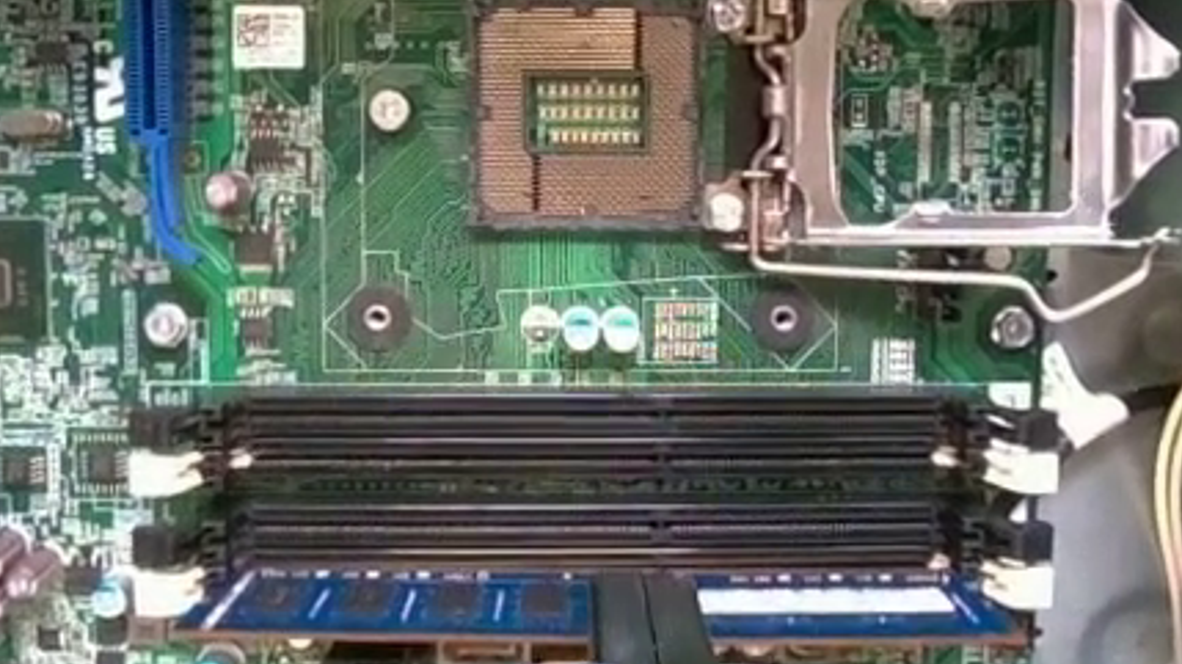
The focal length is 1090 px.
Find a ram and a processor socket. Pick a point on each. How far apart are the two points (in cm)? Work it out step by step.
Ram: at (403, 604), depth ≈ 18.2 cm
Processor socket: at (579, 111), depth ≈ 19.8 cm
Difference across the image ≈ 9.0 cm
Depth difference = 19.8 - 18.2 = 1.6 cm
Distance = √(difference across the image² + depth difference²) = √(9.0² + 1.6²) = 9.1 cm
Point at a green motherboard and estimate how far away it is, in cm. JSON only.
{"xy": [348, 232], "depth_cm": 19.9}
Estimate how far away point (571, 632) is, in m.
0.174
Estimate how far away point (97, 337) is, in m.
0.200
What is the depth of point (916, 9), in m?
0.186
